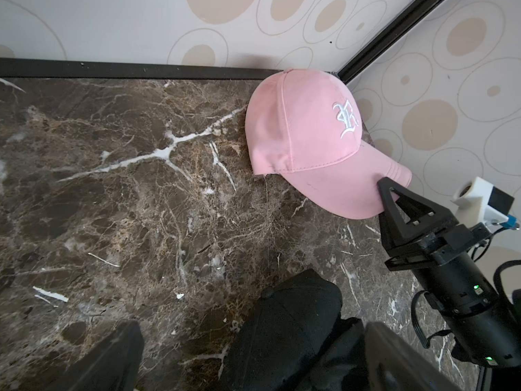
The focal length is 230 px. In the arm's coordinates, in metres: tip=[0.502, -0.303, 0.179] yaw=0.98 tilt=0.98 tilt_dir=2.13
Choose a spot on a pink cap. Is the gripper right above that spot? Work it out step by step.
Pink cap: at (303, 123)
Where the gripper would land: (164, 317)
Gap right in the picture ≈ 0.119 m
Gap up in the picture ≈ 0.206 m
Picture right, in the arm's axes = (cos(yaw), sin(yaw)) = (cos(0.98), sin(0.98)) = (0.557, 0.830)
Picture up, in the arm's axes = (-sin(yaw), cos(yaw)) = (-0.830, 0.557)
Move = gap right * picture right + gap up * picture up = 0.119 * (0.557, 0.830) + 0.206 * (-0.830, 0.557) = (-0.105, 0.214) m
Target = tip + move = (0.502, -0.303) + (-0.105, 0.214) = (0.397, -0.089) m
Length of the move = sqrt((-0.105)^2 + 0.214^2) = 0.238 m
Lined up (within 0.02 m)? 0.238 >= 0.02, so no
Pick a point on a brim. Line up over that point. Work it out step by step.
Brim: at (340, 186)
Where the gripper would land: (164, 317)
Gap right in the picture ≈ 0.188 m
Gap up in the picture ≈ 0.145 m
Picture right, in the arm's axes = (cos(yaw), sin(yaw)) = (cos(0.98), sin(0.98)) = (0.557, 0.830)
Picture up, in the arm's axes = (-sin(yaw), cos(yaw)) = (-0.830, 0.557)
Move = gap right * picture right + gap up * picture up = 0.188 * (0.557, 0.830) + 0.145 * (-0.830, 0.557) = (-0.016, 0.237) m
Target = tip + move = (0.502, -0.303) + (-0.016, 0.237) = (0.486, -0.066) m
Length of the move = sqrt((-0.016)^2 + 0.237^2) = 0.238 m
Lined up already (within 0.02 m)? 0.238 >= 0.02, so no
